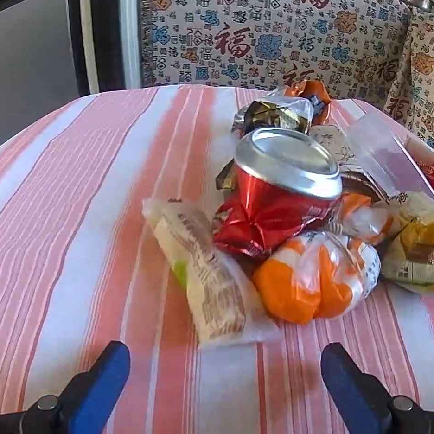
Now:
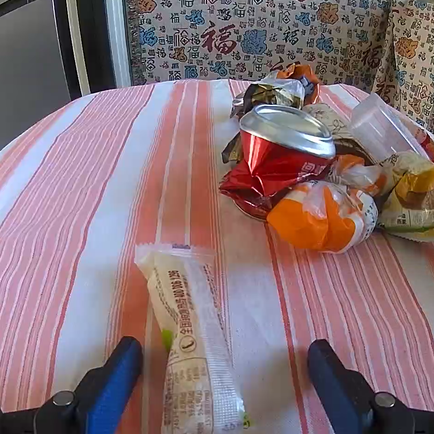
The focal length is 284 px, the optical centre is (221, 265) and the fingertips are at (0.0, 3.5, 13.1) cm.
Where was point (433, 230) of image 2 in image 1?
out of view
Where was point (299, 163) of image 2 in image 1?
[299, 207]
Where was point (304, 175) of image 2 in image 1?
[306, 221]
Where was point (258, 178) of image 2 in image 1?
[254, 225]
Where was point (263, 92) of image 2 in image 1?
[265, 111]
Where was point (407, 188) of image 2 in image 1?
[414, 237]
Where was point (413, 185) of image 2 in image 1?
[421, 235]
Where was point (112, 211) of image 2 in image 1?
[93, 233]
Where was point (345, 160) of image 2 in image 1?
[349, 203]
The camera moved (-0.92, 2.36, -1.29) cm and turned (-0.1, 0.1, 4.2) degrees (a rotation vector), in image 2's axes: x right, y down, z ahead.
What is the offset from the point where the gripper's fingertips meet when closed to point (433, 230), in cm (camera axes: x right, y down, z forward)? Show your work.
Match in image 1: out of view, so can't triangulate
Estimated depth: about 14.0 cm
Right of the camera: about 13.1 cm
Down from the camera: about -2.2 cm
From the fingertips = (right, down, depth) - fingertips = (13.1, -2.2, 14.0) - (0.0, 3.5, 13.1) = (13.1, -5.7, 0.9) cm
Between the fingers? no
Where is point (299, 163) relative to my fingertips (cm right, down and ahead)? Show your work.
Match in image 1: (299, 207)
Lens distortion: too large to triangulate
Estimated depth: about 14.2 cm
Right of the camera: about 4.2 cm
Down from the camera: about -5.5 cm
From the fingertips = (right, down, depth) - fingertips = (4.2, -5.5, 14.2) - (0.0, 3.5, 13.1) = (4.2, -9.0, 1.1) cm
Between the fingers? no
